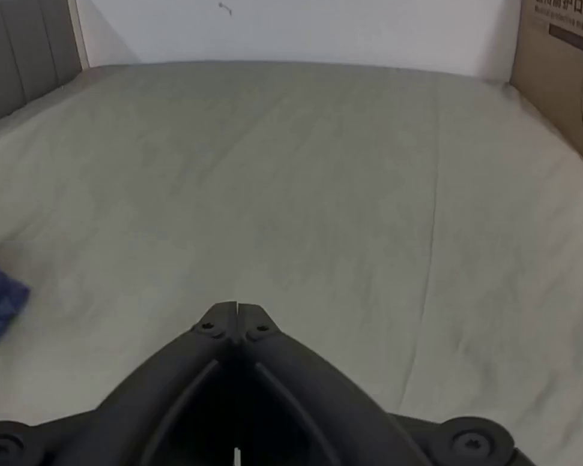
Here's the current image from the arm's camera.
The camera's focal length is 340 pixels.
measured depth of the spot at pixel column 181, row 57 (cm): 99.8
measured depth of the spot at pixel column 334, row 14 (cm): 85.5
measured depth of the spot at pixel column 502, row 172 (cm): 49.2
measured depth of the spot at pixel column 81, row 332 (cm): 27.3
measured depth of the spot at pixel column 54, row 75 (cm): 85.8
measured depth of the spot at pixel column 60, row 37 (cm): 83.5
